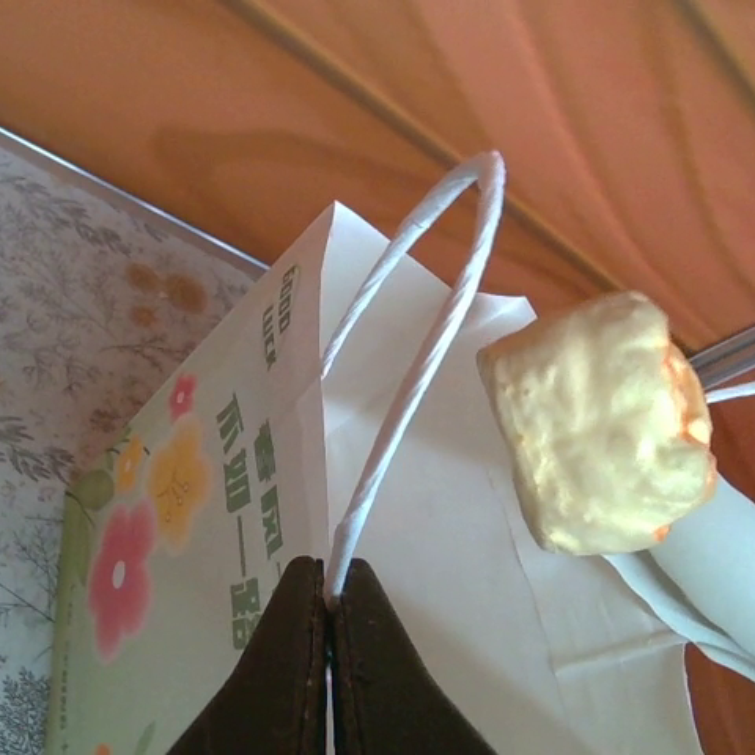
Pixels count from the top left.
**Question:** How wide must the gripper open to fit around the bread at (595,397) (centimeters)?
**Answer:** 4.2cm.

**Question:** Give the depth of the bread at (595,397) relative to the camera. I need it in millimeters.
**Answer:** 133mm.

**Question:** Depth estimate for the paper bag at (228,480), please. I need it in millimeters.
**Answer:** 204mm.

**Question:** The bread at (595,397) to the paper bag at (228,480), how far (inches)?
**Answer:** 4.7in.

